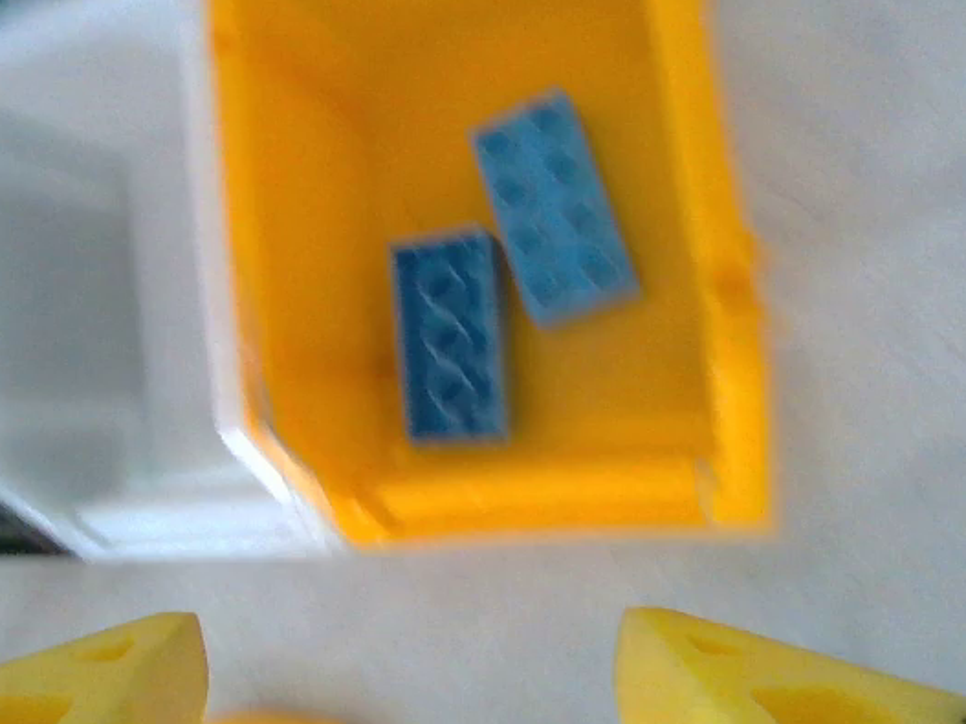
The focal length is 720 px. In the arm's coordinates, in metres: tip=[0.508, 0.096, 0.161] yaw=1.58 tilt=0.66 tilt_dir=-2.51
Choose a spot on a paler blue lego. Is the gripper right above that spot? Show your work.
Paler blue lego: pixel (556, 209)
Going straight down, the gripper lands at: (578, 529)
Error right in the image ≈ -0.005 m
Error up in the image ≈ 0.090 m
Image right, in the arm's axes = (cos(yaw), sin(yaw)) = (cos(1.58), sin(1.58)) = (-0.009, 1.000)
Image up, in the arm's axes = (-sin(yaw), cos(yaw)) = (-1.000, -0.009)
Move = error right × image right + error up × image up = -0.005 × (-0.009, 1.000) + 0.090 × (-1.000, -0.009) = (-0.090, -0.006) m
Goal = tip + move = (0.508, 0.096) + (-0.090, -0.006) = (0.418, 0.090) m
Distance to move = √((-0.090)² + (-0.006)²) = 0.090 m
Lined up (within 0.02 m)? 0.090 ≥ 0.02, so no
